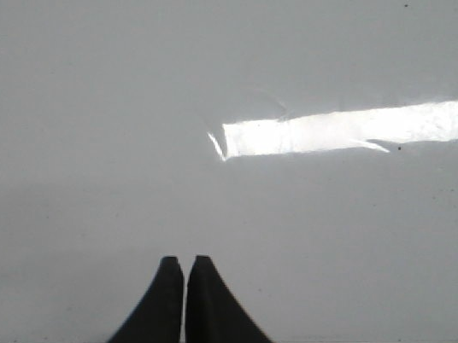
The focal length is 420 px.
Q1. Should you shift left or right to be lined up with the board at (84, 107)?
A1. Left

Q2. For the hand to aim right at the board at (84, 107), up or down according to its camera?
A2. Up

